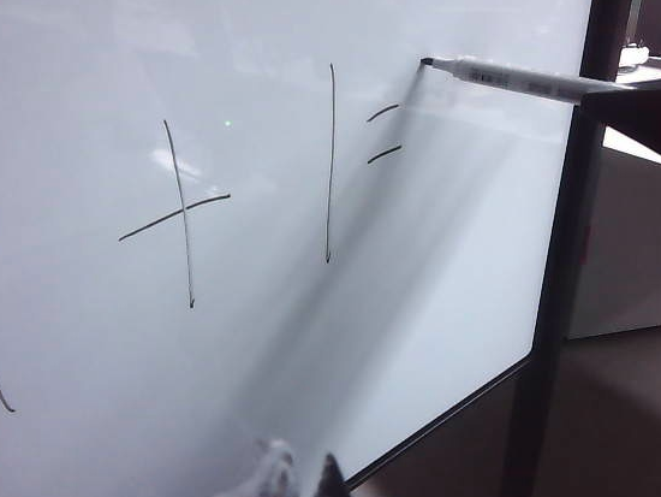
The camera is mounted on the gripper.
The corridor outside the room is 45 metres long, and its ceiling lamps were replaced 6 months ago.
**Estimate the camera's range to the marker pen at pixel (517, 77).**
Approximately 32.9 centimeters

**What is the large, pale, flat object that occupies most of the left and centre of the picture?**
It is a whiteboard.

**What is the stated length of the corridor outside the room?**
45 metres

**How far from the whiteboard at pixel (109, 87) is the surface at (239, 379)?**
Approximately 19.6 centimeters

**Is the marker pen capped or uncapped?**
Uncapped, with its tip exposed

**The whiteboard at pixel (109, 87) closer than the math problem at pixel (266, 183)? True or false?**
True

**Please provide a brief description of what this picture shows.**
The picture shows a marker pen held near a whiteboard on which a plus sign, a vertical stroke and an equals sign have been drawn in dark ink.

